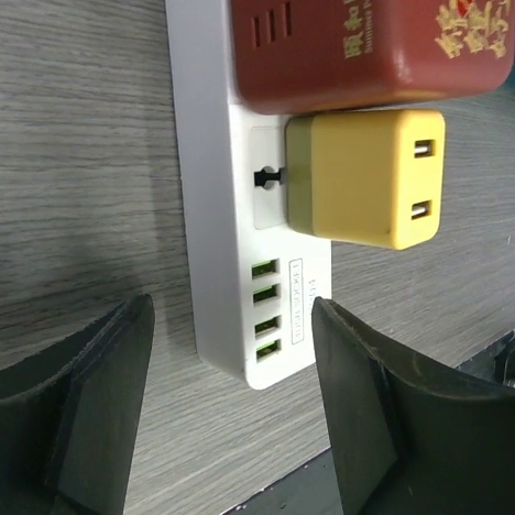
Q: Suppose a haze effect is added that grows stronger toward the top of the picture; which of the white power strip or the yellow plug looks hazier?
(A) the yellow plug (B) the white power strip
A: A
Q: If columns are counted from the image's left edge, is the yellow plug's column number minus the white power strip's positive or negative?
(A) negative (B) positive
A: B
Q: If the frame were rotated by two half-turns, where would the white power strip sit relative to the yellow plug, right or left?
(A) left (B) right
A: A
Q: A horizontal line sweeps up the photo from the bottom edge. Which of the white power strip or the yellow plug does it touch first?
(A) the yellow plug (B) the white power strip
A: B
